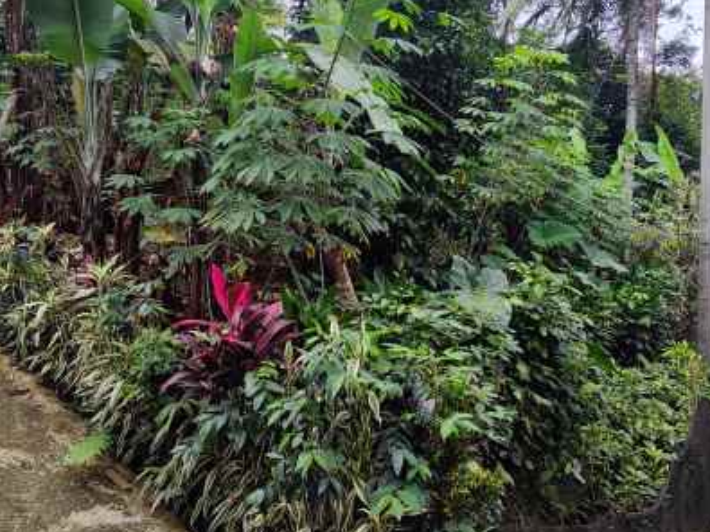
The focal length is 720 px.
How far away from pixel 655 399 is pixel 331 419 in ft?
11.4

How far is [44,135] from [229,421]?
3638 millimetres

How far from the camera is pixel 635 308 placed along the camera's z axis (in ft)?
22.2

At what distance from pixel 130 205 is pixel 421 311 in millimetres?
1943

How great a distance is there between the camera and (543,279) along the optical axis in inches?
170

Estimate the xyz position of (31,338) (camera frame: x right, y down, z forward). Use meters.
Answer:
(-2.30, 0.49, 5.31)

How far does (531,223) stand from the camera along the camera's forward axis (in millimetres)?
5792

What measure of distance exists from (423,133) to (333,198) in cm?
176

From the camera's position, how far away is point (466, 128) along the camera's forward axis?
5024 millimetres

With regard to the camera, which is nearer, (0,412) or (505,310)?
(505,310)

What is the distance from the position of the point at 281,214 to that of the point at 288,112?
551mm

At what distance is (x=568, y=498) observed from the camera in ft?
13.8

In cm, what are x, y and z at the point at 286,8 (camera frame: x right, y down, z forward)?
(-59, -226, 601)

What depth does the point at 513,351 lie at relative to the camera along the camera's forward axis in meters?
3.86

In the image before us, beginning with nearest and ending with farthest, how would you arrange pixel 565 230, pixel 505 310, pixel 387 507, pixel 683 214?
pixel 387 507, pixel 505 310, pixel 565 230, pixel 683 214

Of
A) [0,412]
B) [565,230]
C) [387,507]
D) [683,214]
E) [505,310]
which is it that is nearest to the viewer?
[387,507]

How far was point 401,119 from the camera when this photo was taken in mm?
4095

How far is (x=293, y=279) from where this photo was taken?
447 centimetres

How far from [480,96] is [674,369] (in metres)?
3.02

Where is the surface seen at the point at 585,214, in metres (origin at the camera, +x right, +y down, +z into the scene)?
(2.01, -0.46, 6.17)

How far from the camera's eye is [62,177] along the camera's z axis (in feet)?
20.4

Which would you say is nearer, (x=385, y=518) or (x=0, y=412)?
(x=385, y=518)
